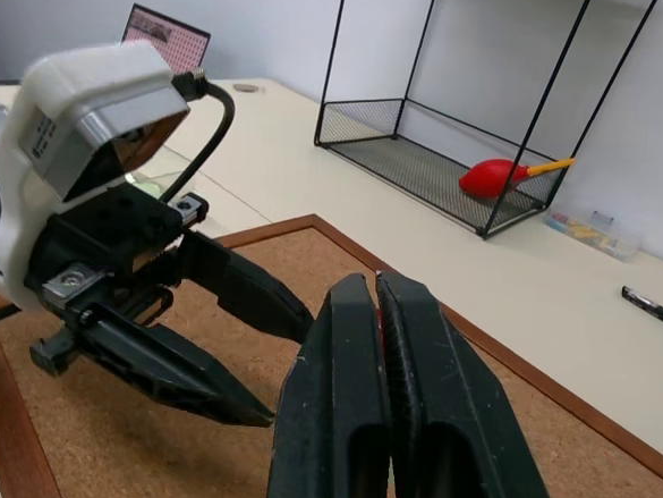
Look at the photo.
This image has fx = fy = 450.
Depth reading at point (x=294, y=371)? About 2.7 in.
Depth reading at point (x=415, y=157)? About 26.4 in.
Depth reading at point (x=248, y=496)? About 7.8 in.
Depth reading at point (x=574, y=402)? About 11.5 in.
